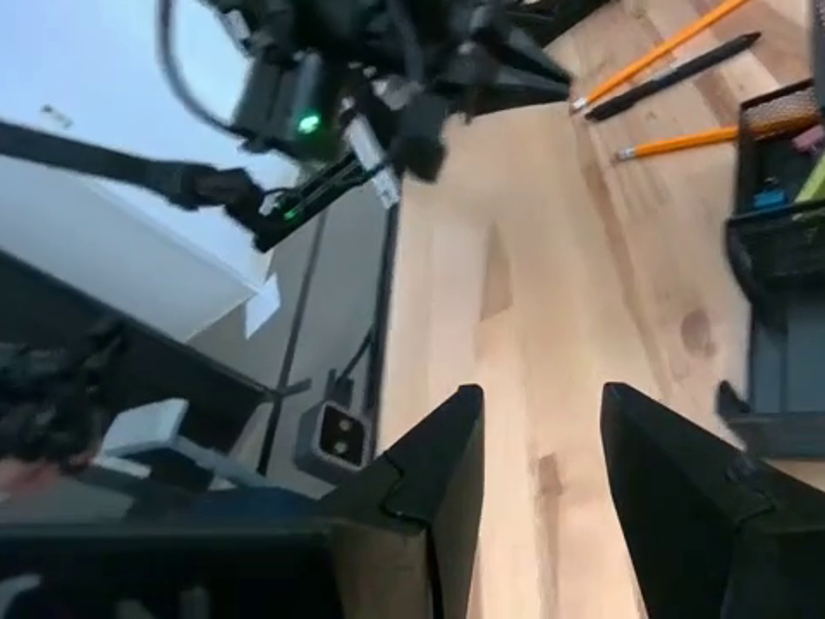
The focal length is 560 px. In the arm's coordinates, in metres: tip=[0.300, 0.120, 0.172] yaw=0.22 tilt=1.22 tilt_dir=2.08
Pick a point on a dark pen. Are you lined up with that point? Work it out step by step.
Dark pen: pixel (736, 45)
Going straight down, the gripper lands at: (807, 617)
Gap right in the picture ≈ 0.090 m (measured parallel to the ground, though from here the point appears left of the landing spot)
Gap up in the picture ≈ 0.370 m
Picture right, in the arm's axes = (cos(yaw), sin(yaw)) = (cos(0.22), sin(0.22)) = (0.976, 0.218)
Picture up, in the arm's axes = (-sin(yaw), cos(yaw)) = (-0.218, 0.976)
Move = gap right · picture right + gap up · picture up = 0.090 · (0.976, 0.218) + 0.370 · (-0.218, 0.976) = (0.007, 0.381) m
Target = tip + move = (0.300, 0.120) + (0.007, 0.381) = (0.307, 0.501) m
Distance to move = √(0.007² + 0.381²) = 0.381 m
Lined up (within 0.02 m)? 0.381 ≥ 0.02, so no
